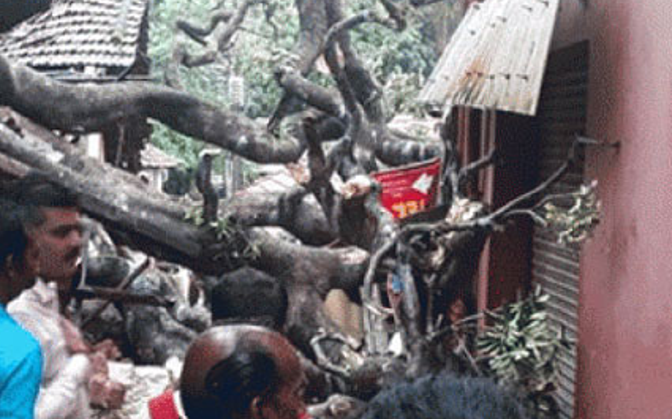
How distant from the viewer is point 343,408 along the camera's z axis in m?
8.13

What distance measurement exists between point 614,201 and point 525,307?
56.3 inches

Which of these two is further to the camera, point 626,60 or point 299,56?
point 299,56

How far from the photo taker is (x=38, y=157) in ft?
33.5

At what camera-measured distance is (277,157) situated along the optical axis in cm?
1141

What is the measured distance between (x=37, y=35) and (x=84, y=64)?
5.37 ft

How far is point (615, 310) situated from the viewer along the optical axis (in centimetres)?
642

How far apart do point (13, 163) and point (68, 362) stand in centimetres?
618

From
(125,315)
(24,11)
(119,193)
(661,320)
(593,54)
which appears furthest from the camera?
(24,11)

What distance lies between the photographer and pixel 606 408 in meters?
6.58

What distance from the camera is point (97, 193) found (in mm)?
10023

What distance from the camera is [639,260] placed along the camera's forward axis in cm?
603

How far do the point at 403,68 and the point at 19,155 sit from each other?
44.3 feet

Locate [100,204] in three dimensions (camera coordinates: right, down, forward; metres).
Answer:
(-1.86, -0.04, 9.98)

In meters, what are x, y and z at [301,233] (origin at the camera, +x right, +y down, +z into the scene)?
(-0.29, 0.19, 10.42)

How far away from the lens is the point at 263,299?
4.19m

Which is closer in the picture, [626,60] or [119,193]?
[626,60]

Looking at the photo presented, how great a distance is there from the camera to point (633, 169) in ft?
20.2

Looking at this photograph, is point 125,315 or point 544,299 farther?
point 125,315

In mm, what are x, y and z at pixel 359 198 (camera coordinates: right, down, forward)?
(160, -76, 9042)

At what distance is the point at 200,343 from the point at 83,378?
1.52 m

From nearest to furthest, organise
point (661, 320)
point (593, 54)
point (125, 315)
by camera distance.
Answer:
point (661, 320) < point (593, 54) < point (125, 315)

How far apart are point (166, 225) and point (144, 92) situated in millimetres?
1481
